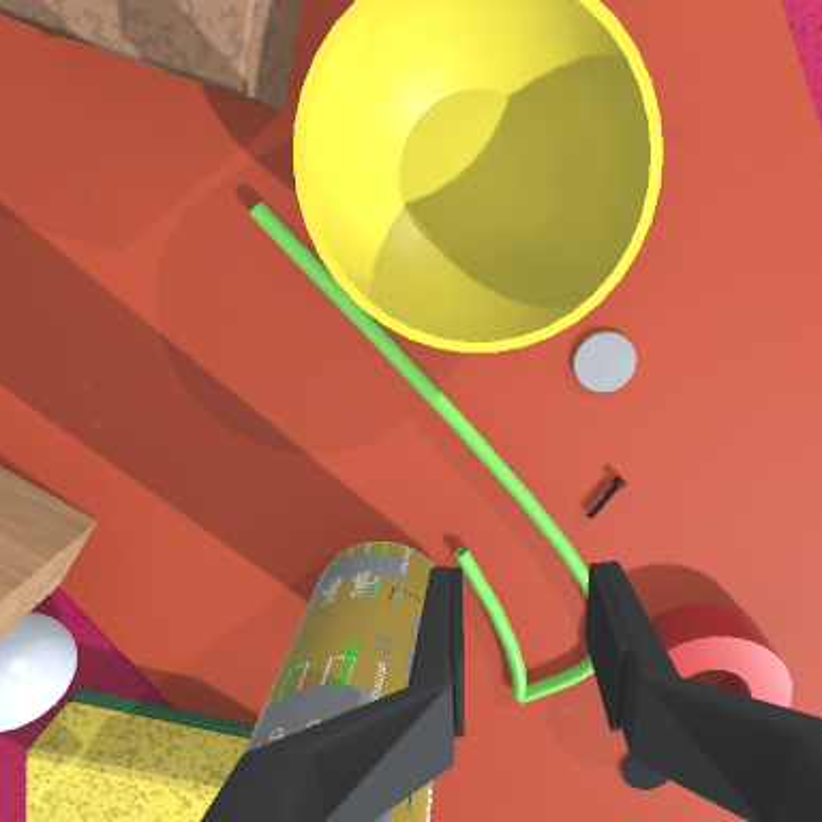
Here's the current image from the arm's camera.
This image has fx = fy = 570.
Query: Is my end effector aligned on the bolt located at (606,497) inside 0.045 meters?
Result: Nope.
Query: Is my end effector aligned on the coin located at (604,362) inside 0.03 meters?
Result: Nope.
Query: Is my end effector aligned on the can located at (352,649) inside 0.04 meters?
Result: Nope.
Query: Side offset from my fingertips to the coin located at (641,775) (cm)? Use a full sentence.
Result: The arm's lateral step to align the jaws with the coin located at (641,775) is 7.0 centimeters right.
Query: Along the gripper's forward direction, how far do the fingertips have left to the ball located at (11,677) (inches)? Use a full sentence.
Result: Along the gripper's pointing direction, the ball located at (11,677) lies ahead of the fingertips by 3.1 inches.
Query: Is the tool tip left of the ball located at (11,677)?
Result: Nope.
